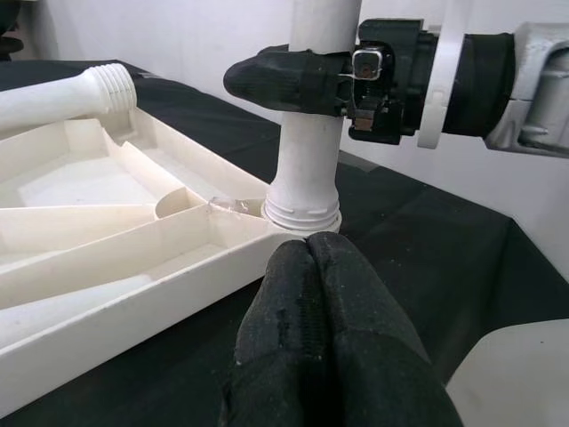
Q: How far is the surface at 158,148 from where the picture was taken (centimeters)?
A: 38.1 cm
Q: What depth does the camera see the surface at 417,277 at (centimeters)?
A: 27.3 cm
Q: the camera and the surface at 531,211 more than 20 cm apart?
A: Yes
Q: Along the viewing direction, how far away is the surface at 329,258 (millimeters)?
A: 79 mm
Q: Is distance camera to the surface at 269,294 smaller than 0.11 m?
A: Yes
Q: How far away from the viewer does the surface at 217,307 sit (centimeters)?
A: 22.1 cm
